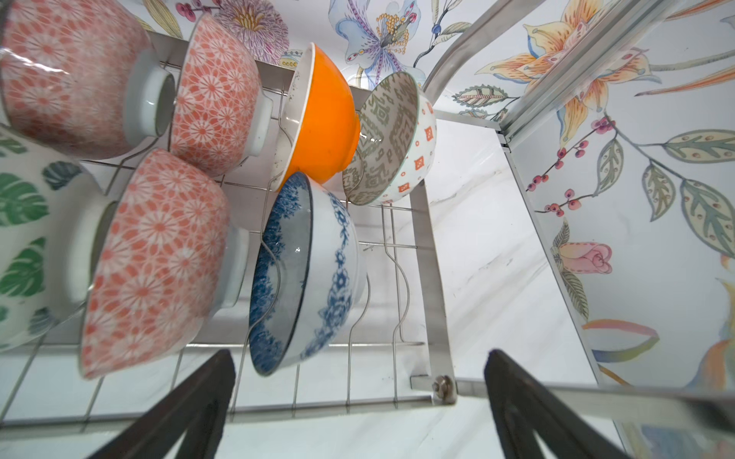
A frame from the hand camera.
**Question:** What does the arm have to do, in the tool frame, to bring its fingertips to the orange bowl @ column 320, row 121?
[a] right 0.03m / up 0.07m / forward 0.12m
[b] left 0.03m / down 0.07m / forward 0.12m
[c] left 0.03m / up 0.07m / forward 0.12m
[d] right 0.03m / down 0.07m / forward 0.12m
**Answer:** [c]

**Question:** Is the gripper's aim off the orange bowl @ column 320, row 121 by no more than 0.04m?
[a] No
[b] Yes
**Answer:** [a]

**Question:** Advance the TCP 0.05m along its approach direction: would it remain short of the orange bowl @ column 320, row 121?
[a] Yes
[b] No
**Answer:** [a]

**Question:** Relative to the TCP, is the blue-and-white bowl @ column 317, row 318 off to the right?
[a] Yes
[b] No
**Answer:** [b]

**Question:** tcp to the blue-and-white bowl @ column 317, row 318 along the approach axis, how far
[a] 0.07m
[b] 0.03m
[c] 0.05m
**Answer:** [b]

